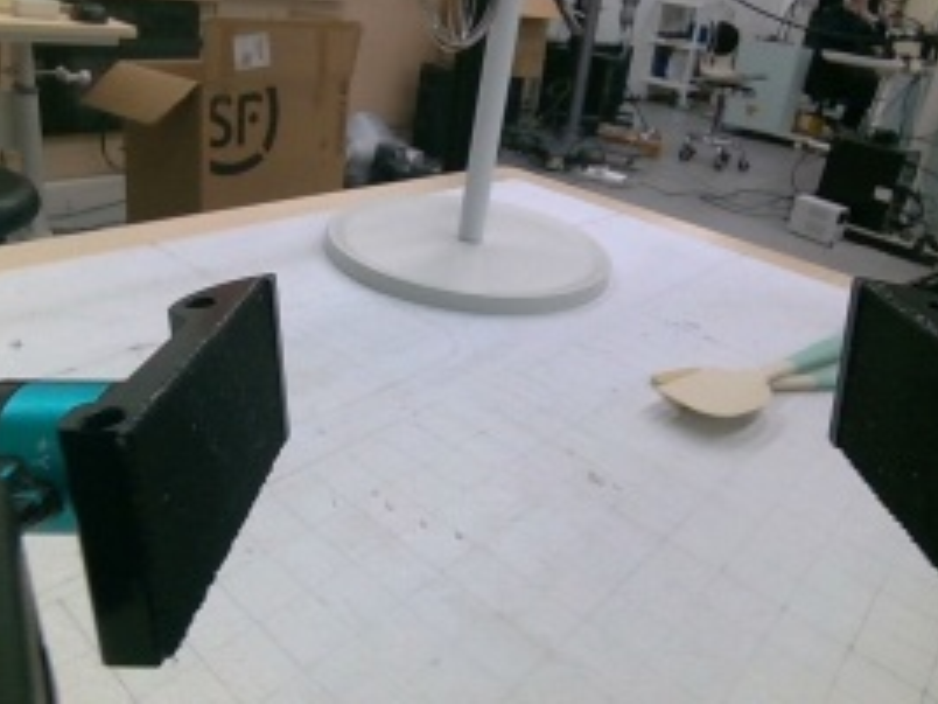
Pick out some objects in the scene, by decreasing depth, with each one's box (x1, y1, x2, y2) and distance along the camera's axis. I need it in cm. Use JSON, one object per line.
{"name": "black office chair", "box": [679, 21, 752, 172], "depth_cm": 477.3}
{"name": "black computer tower", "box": [539, 42, 630, 133], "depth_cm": 397.4}
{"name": "black computer tower", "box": [410, 63, 522, 172], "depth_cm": 331.3}
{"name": "black computer tower", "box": [816, 140, 917, 235], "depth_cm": 305.8}
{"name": "cardboard box", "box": [84, 18, 360, 221], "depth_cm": 186.3}
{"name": "white round stand", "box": [326, 196, 609, 315], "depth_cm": 52.1}
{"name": "beige spatula", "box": [651, 336, 844, 417], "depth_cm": 39.9}

